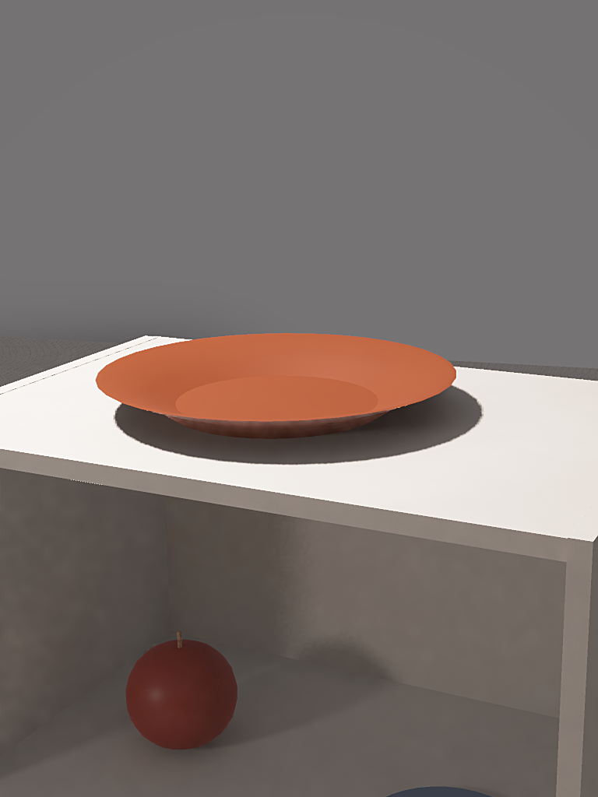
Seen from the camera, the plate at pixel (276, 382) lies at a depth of 71.2 cm.
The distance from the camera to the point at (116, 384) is 66.1 cm.
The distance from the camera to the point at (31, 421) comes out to 65.7 cm.
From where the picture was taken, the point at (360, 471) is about 57.1 cm away.
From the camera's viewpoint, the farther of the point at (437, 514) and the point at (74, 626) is the point at (74, 626).
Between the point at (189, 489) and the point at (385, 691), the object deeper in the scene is the point at (385, 691).
